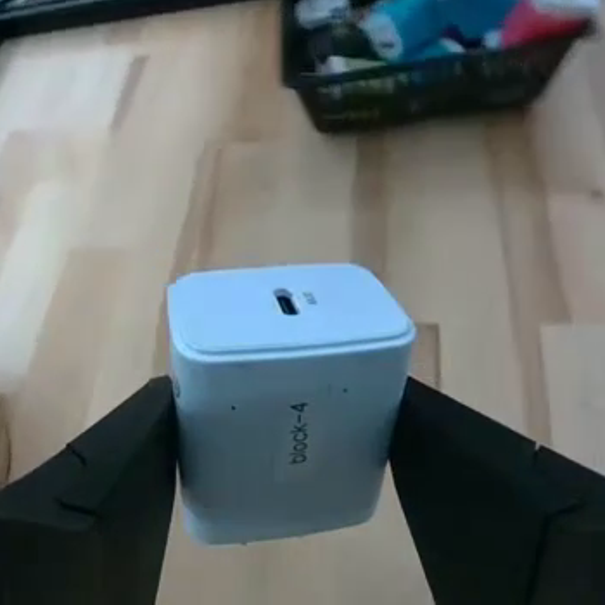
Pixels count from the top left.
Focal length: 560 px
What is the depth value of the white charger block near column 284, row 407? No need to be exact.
3 in
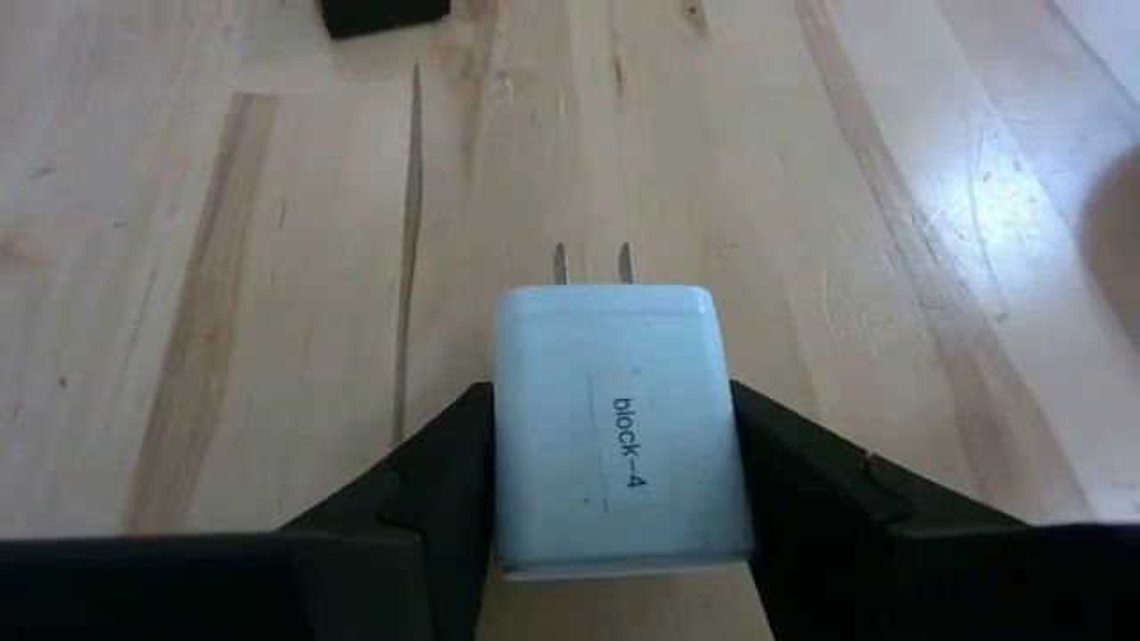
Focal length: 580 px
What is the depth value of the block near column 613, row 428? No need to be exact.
3 in
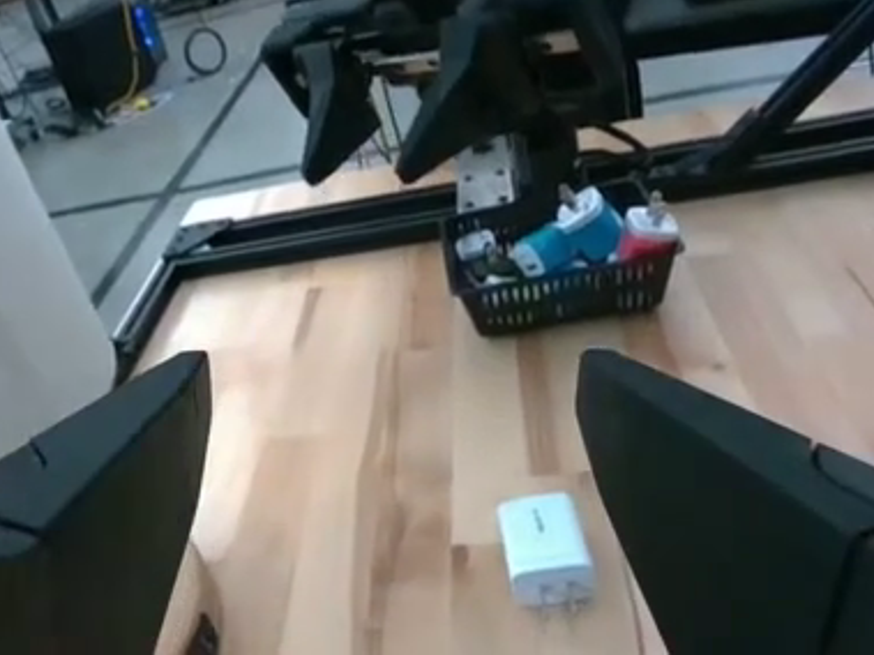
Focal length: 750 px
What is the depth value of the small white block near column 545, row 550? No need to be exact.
14 in
